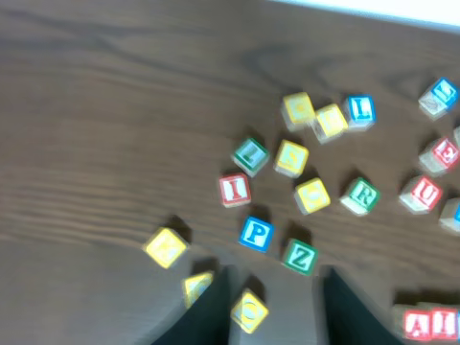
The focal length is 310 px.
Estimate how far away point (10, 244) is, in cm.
33.2
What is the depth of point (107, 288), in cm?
33.3
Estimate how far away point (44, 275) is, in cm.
32.9
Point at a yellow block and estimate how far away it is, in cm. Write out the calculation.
Pixel: (164, 247)
Edges: (153, 258), (177, 235)
Size in pixels = √((177 − 153)² + (258 − 235)²) = 33 px
Real size ≈ 3.3 cm
Distance = focal length × real size ÷ size in pixels = 310 × 3.3 ÷ 33 = 31.0 cm
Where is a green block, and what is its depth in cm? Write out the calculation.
Pixel: (301, 253)
Edges: (285, 250), (314, 263)
Size in pixels = √((314 − 285)² + (263 − 250)²) = 32 px
Real size ≈ 3.4 cm
Distance = focal length × real size ÷ size in pixels = 310 × 3.4 ÷ 32 = 32.9 cm
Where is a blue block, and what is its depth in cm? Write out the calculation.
Pixel: (258, 230)
Edges: (251, 248), (262, 220)
Size in pixels = √((262 − 251)² + (248 − 220)²) = 30 px
Real size ≈ 3.1 cm
Distance = focal length × real size ÷ size in pixels = 310 × 3.1 ÷ 30 = 32.0 cm
